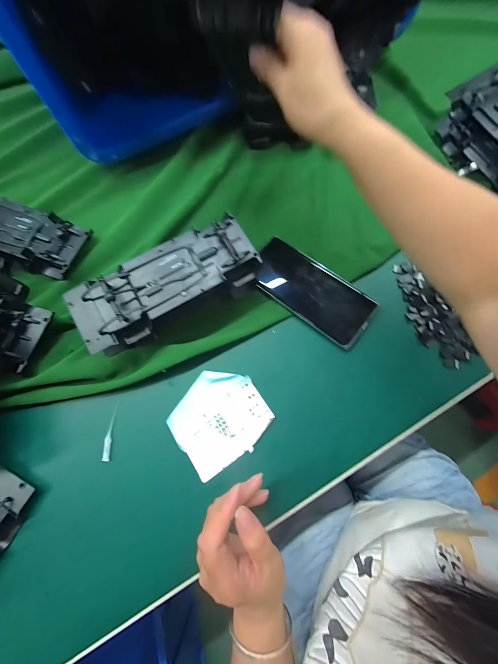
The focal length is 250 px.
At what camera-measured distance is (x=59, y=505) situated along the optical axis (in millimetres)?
269

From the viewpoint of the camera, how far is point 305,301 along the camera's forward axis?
309 millimetres

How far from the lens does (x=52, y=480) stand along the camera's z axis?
0.27 metres

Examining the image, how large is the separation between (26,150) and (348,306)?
1.795 feet

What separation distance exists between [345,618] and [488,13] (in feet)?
3.28

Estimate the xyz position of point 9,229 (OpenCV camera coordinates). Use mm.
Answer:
(-307, -131, 318)

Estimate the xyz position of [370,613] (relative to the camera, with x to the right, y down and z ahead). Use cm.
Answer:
(10.2, 23.6, 20.9)

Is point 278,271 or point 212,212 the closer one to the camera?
point 278,271

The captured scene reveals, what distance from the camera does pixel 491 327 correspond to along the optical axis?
0.20 meters

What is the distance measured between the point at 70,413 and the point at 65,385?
0.03 metres

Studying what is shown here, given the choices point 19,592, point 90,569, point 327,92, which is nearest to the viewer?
point 327,92

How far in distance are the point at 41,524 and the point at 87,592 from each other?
11.8 cm

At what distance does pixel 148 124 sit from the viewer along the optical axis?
37.0 cm

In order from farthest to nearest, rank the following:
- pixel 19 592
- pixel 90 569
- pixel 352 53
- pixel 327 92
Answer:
pixel 352 53
pixel 90 569
pixel 19 592
pixel 327 92

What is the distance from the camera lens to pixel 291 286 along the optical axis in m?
0.31

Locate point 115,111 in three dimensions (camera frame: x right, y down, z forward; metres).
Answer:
(-0.189, -0.313, 0.352)

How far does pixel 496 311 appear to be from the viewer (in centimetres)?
19.5

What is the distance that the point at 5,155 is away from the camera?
1.270ft

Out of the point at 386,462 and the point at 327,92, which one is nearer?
the point at 327,92

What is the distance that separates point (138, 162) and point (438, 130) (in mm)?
460

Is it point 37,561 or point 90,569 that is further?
point 90,569

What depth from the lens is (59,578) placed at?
0.910 ft

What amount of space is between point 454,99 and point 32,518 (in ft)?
2.44
